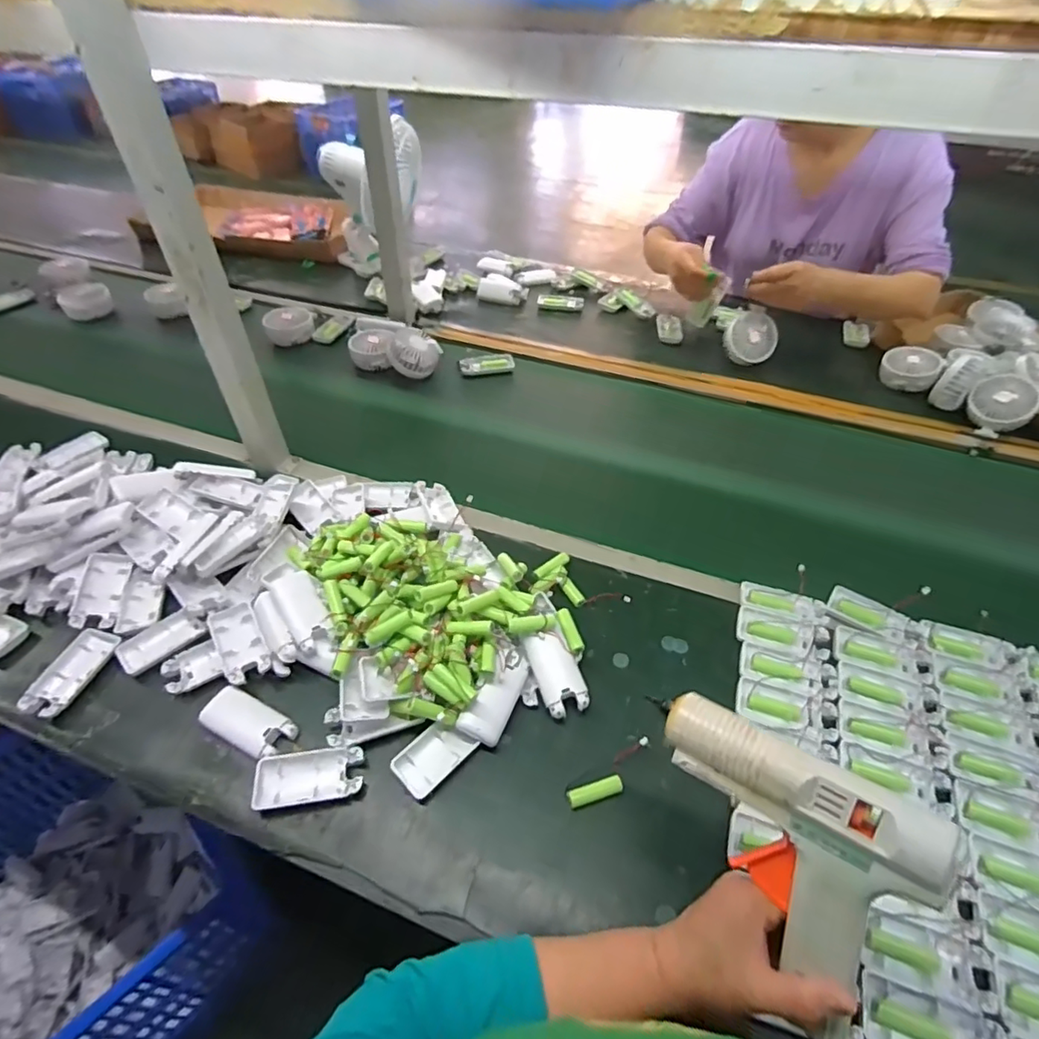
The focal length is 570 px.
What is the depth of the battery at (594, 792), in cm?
52.2
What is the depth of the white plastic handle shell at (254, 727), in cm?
56.1
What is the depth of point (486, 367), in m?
1.030
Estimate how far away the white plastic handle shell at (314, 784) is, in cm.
53.0
